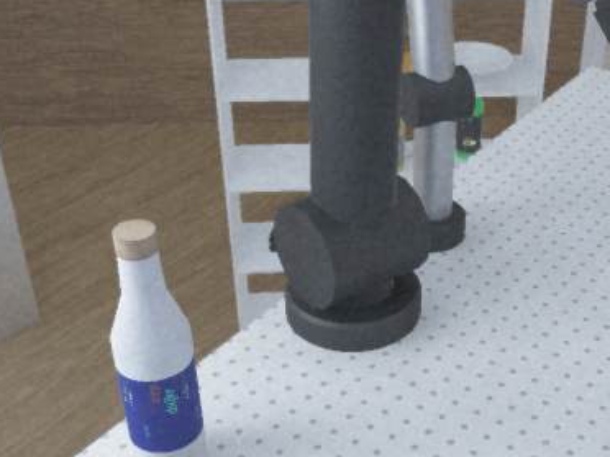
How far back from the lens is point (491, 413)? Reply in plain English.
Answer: Looks like 865 mm.
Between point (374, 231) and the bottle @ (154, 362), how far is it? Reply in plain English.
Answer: 262 mm or so.
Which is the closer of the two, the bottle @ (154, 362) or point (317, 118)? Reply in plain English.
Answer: That's the bottle @ (154, 362).
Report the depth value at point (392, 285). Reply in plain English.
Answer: Maybe 979 mm.
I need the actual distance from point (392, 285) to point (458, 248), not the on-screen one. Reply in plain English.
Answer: 153 mm
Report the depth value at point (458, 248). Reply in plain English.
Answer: About 1101 mm from the camera.
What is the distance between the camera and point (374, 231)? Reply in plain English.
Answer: I'd estimate 909 mm.
